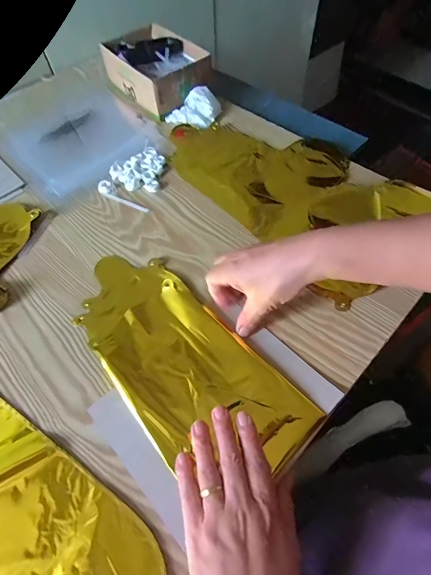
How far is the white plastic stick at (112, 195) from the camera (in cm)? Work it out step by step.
Endpoints: (101, 180), (144, 212)
True size ~ 7.8 cm
Size in the image = sqrt((144 - 101)**2 + (212 - 180)**2) = 54 px
Focal length ~ 330 px
Distance from the camera = focal length * true size / size in the image = 330 * 7.8 / 54 = 47.7 cm
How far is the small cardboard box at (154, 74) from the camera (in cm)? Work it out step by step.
Endpoints: (101, 42), (181, 105)
True size ~ 18.6 cm
Size in the image = sqrt((181 - 101)**2 + (105 - 42)**2) = 102 px
Distance from the camera = focal length * true size / size in the image = 330 * 18.6 / 102 = 60.2 cm
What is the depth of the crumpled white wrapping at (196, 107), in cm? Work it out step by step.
Endpoints: (210, 90), (174, 127)
True size ~ 8.8 cm
Size in the image = sqrt((210 - 174)**2 + (127 - 90)**2) = 52 px
Distance from the camera = focal length * true size / size in the image = 330 * 8.8 / 52 = 55.8 cm
